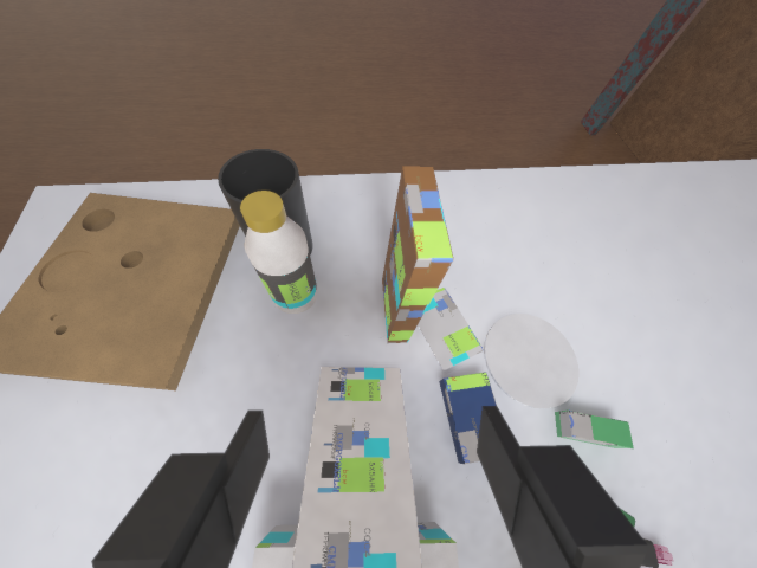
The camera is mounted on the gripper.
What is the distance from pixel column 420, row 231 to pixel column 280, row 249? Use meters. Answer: ~0.116 m
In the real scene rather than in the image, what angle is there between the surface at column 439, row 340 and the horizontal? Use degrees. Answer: ~0 deg
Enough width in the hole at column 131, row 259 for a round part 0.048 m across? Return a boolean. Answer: False
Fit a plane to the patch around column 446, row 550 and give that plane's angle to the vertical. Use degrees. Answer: ~90 deg
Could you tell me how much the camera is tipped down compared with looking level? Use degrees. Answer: ~62 deg
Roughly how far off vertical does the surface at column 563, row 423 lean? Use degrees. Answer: ~0 deg
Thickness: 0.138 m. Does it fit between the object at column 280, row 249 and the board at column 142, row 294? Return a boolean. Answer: False
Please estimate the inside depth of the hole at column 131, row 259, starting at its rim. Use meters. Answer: ~0.013 m
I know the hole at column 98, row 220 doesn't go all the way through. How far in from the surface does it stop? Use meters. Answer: ~0.014 m
